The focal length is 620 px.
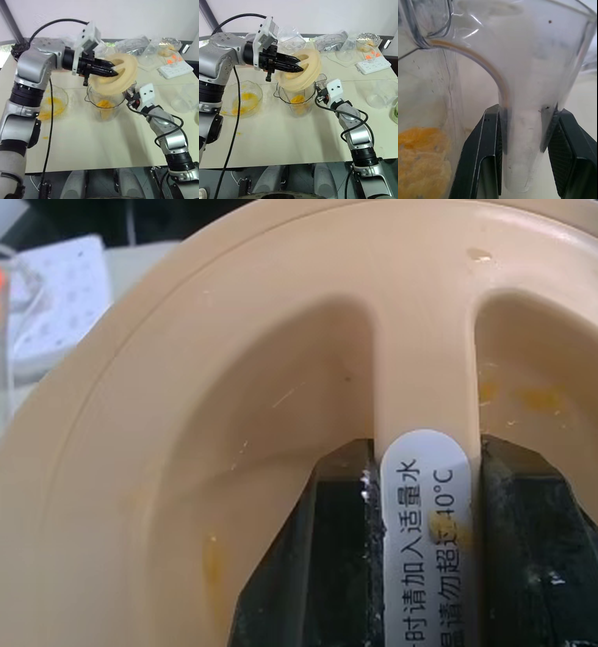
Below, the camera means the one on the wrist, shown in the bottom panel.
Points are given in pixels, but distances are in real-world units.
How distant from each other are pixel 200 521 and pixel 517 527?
0.182 feet

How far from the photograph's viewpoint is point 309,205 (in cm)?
11.7

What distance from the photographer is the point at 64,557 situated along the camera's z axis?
0.099 m

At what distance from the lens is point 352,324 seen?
4.23 inches

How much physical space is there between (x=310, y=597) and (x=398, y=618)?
15 mm

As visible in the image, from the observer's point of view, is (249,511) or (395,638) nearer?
(395,638)

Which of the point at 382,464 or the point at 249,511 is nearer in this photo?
the point at 382,464

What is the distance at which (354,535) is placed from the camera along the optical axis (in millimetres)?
72

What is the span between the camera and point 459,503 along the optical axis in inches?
3.17

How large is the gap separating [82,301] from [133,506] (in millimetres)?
497

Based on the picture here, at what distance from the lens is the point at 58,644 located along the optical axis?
0.094 metres

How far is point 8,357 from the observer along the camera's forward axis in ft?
1.692

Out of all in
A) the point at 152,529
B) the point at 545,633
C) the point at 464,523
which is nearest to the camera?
the point at 545,633

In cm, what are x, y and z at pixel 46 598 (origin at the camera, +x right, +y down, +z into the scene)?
(-3.8, 2.7, 9.7)

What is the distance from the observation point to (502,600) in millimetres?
70

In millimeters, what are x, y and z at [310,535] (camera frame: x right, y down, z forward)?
(1, 13, 73)

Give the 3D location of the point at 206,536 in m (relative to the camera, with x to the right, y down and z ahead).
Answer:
(-0.015, 0.019, 0.106)

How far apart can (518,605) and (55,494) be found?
7.6 cm

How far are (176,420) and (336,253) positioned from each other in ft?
0.136

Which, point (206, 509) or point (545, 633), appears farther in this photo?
point (206, 509)

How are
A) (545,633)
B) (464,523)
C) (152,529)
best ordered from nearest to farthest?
(545,633)
(464,523)
(152,529)

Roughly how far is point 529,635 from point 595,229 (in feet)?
0.287

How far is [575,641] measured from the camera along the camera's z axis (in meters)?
0.057
